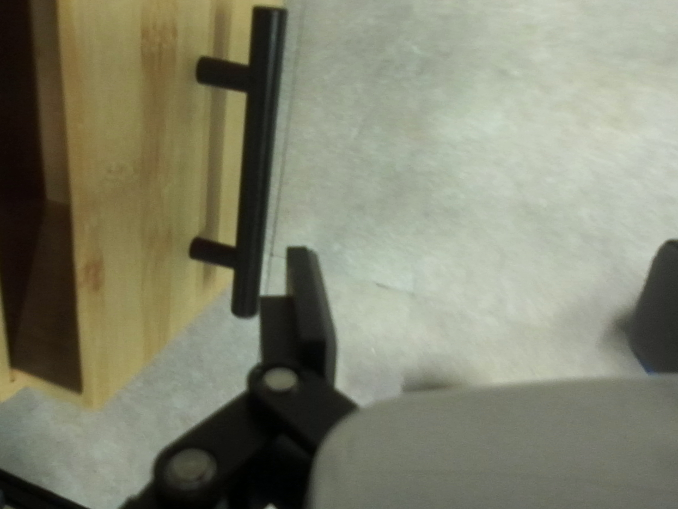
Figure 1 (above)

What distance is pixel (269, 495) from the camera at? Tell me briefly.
The camera is 106 mm from pixel (269, 495).
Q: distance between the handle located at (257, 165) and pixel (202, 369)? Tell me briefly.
It comes to 217 mm.
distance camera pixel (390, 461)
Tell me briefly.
It's roughly 74 mm from the lens.
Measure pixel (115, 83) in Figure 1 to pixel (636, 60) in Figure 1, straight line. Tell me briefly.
About 205 mm.
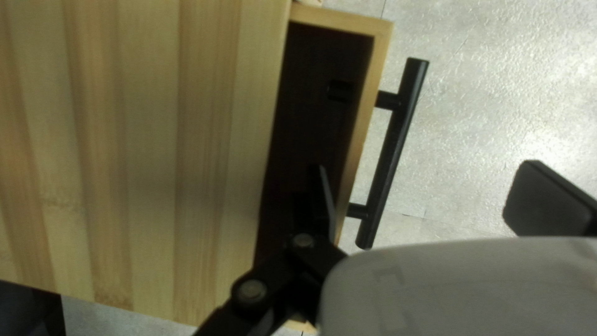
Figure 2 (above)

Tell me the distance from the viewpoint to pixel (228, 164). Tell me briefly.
138 mm.
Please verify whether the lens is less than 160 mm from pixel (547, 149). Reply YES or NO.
NO.
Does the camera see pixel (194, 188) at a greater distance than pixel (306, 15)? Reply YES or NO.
YES.
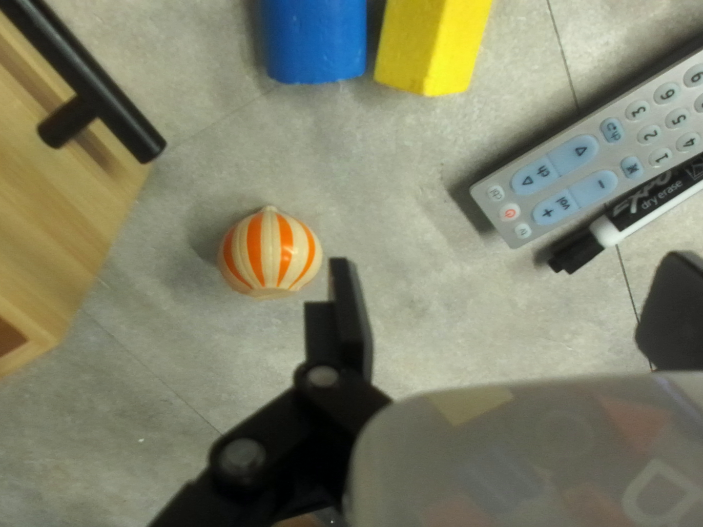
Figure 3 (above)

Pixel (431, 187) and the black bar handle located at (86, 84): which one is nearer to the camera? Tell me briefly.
The black bar handle located at (86, 84), I think.
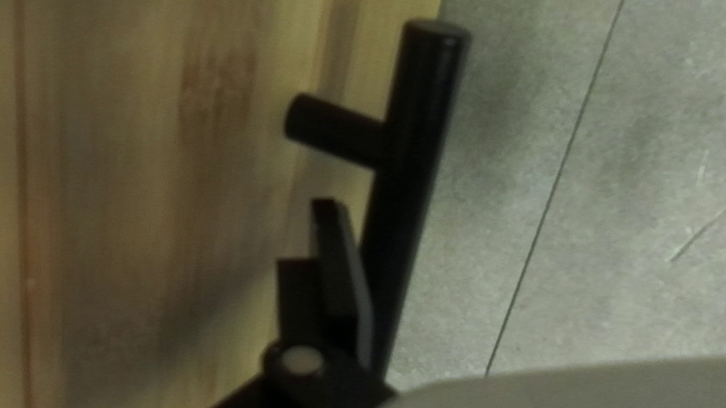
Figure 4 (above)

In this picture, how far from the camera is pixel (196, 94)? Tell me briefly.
113 mm from the camera.
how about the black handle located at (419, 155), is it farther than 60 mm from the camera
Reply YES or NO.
YES.
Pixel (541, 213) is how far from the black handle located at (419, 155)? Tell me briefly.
My estimate is 99 mm.
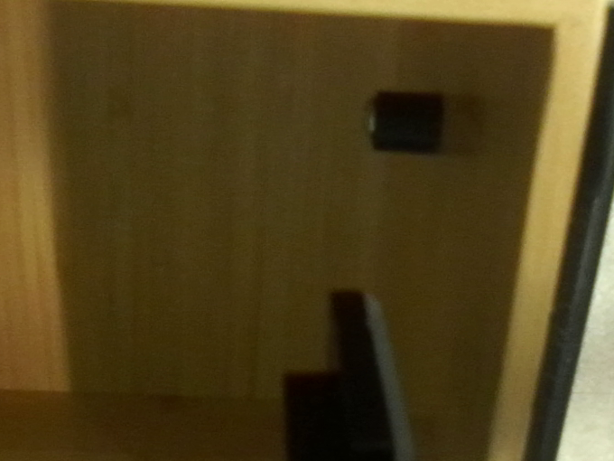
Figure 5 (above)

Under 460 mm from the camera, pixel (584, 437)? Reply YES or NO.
YES.
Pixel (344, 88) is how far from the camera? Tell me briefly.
263 mm.
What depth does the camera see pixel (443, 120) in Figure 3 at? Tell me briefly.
I'd say 265 mm.
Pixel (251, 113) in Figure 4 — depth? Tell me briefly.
Estimated at 132 mm.
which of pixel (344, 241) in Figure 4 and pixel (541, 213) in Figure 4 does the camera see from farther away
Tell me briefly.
It would be pixel (541, 213) in Figure 4.
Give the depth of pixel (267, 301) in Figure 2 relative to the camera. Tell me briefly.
Roughly 93 mm from the viewpoint.
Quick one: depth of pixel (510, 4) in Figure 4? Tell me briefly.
211 mm or so.
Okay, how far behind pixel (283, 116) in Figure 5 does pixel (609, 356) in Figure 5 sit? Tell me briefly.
Around 42 mm deeper.
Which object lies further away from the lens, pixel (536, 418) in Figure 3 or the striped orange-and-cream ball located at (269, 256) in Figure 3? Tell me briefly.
It would be the striped orange-and-cream ball located at (269, 256) in Figure 3.
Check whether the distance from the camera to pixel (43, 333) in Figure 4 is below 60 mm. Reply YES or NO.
NO.
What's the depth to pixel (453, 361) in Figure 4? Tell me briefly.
Pixel (453, 361) in Figure 4 sits about 255 mm away.
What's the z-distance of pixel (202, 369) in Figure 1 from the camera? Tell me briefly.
Approximately 388 mm.
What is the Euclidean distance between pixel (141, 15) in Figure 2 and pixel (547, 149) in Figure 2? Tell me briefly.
I get 305 mm.
